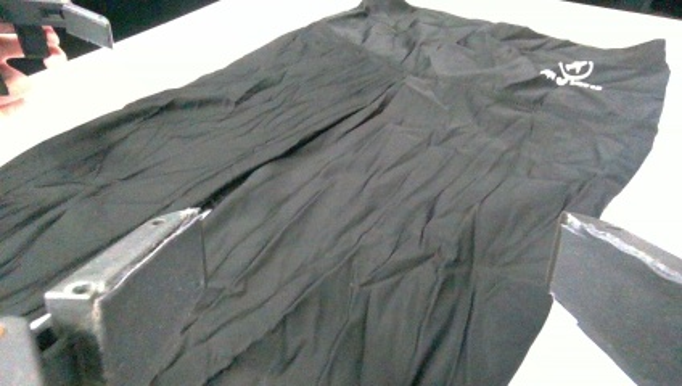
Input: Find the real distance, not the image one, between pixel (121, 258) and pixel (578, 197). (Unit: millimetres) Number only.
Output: 213
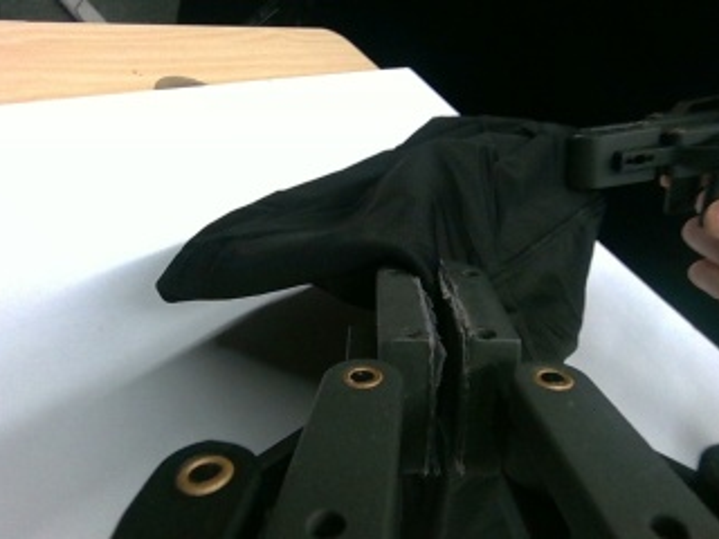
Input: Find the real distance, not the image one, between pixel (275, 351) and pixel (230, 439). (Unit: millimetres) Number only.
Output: 44
